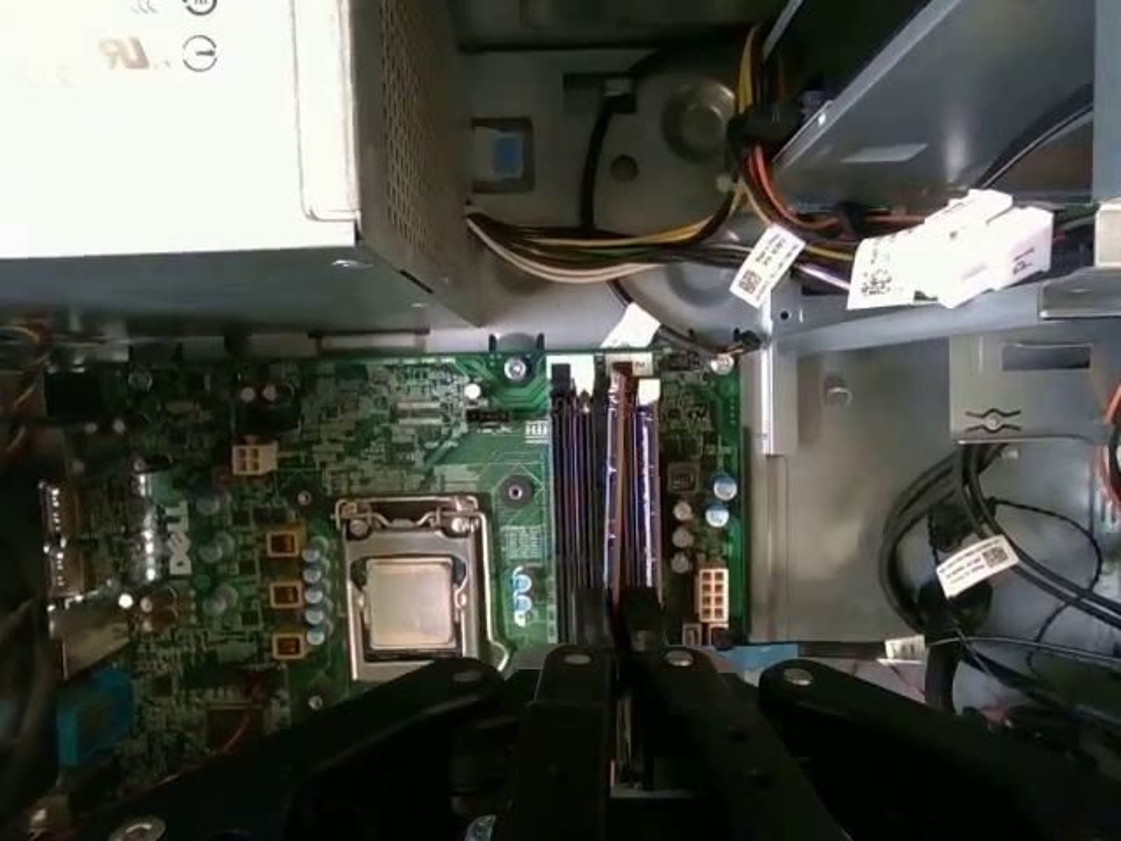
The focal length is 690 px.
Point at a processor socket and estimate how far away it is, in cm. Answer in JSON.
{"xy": [417, 551], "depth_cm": 24.2}
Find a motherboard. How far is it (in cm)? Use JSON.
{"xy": [286, 533], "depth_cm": 23.9}
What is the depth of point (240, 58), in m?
0.10
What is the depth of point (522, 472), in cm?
24.6
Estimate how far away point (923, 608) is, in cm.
25.2
